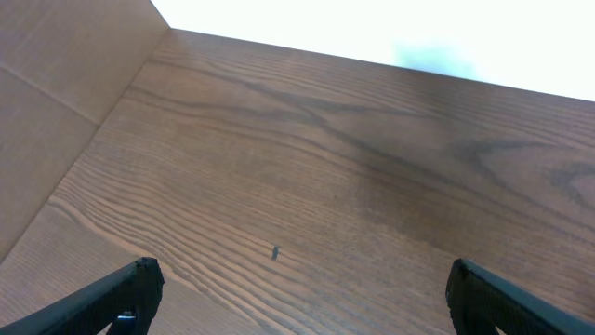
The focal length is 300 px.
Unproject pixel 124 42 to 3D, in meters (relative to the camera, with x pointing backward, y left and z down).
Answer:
(-0.475, 0.280, -0.200)

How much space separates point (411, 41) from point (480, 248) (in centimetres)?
24.2

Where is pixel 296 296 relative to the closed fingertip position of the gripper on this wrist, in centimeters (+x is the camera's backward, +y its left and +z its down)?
(-21.6, 0.3, 9.9)

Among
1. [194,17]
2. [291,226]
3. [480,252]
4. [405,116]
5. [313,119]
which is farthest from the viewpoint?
[194,17]

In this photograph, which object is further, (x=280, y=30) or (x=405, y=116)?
(x=280, y=30)

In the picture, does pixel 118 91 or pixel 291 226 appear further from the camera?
pixel 118 91

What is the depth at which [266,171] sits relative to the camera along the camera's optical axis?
38.0 centimetres

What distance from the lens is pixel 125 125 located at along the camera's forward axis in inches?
18.48

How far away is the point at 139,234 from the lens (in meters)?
0.38

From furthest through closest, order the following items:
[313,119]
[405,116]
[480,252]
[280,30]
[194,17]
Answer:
[194,17] → [280,30] → [313,119] → [405,116] → [480,252]

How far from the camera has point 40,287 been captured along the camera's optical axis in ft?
1.26

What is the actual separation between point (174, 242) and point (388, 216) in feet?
0.84

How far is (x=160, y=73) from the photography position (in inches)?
19.68

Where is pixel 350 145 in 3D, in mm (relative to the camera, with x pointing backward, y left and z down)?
(-368, -61, -28)

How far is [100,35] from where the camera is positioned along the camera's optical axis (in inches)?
17.36

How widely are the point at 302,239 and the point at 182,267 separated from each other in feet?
0.48

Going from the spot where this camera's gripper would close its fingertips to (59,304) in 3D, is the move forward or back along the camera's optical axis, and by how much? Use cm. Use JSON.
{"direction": "back", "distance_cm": 2.9}

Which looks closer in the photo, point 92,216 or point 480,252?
point 480,252

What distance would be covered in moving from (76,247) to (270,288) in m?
0.28

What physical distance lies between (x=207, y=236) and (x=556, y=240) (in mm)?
361

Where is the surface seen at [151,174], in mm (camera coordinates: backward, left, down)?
(-418, 207, 9)

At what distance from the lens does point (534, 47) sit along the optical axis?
0.30 meters

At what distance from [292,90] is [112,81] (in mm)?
294

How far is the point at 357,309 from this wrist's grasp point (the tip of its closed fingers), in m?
0.23

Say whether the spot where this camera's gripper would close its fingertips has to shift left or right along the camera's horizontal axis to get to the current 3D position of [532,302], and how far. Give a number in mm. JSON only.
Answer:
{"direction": "right", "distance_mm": 52}

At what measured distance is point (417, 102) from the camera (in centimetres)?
37.2

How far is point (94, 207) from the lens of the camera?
1.366 ft
